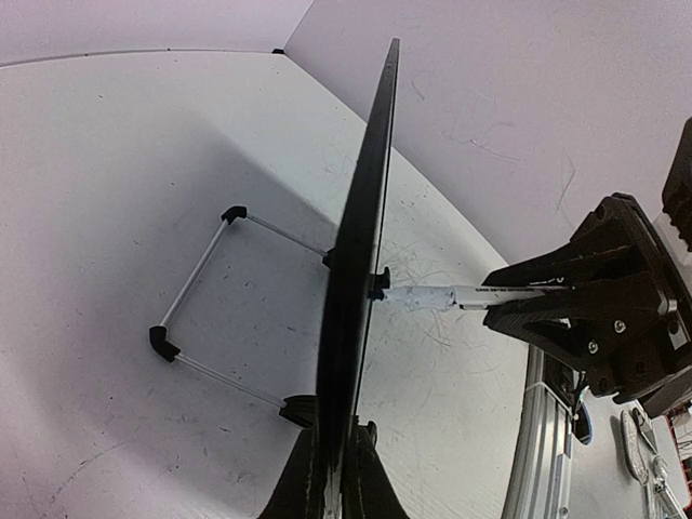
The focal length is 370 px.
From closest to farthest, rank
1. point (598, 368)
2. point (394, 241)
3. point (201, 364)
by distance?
1. point (598, 368)
2. point (201, 364)
3. point (394, 241)

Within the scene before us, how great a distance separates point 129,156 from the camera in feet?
1.006

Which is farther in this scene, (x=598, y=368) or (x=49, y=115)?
(x=49, y=115)

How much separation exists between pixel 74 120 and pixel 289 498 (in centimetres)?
39.0

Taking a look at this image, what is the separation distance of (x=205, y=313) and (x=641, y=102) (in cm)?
72.9

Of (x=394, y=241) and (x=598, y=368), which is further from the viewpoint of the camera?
(x=394, y=241)

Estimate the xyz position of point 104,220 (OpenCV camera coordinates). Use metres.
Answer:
(-0.185, -0.026, 0.253)

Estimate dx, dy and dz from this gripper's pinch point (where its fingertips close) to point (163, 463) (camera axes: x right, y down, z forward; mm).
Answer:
(-102, 72, 82)

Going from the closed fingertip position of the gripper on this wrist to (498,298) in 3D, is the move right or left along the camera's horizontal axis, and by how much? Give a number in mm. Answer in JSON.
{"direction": "right", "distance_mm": 67}

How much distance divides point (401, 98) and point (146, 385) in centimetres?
65.6

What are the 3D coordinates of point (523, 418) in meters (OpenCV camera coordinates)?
(0.235, 0.208, 0.389)

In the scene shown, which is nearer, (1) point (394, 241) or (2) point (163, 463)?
(2) point (163, 463)

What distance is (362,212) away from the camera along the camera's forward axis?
0.068 m

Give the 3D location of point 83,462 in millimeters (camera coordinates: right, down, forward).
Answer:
(-141, 117, 148)

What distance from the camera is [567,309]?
132mm

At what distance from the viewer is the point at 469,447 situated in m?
0.314

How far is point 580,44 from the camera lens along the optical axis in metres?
0.474

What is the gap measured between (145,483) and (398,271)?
0.342m

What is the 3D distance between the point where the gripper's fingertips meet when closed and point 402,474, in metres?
0.215

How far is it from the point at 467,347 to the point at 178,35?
2.040ft

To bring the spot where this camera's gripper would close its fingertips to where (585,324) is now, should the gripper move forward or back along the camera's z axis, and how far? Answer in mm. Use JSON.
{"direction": "forward", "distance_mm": 54}

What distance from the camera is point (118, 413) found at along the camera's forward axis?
17.9cm

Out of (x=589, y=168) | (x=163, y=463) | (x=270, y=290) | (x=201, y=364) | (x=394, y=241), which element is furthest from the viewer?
(x=589, y=168)

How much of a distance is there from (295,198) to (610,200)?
320 millimetres

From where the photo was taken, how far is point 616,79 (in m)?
0.463

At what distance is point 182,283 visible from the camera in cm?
26.3

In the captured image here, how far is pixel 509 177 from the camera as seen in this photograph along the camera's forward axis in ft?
2.058
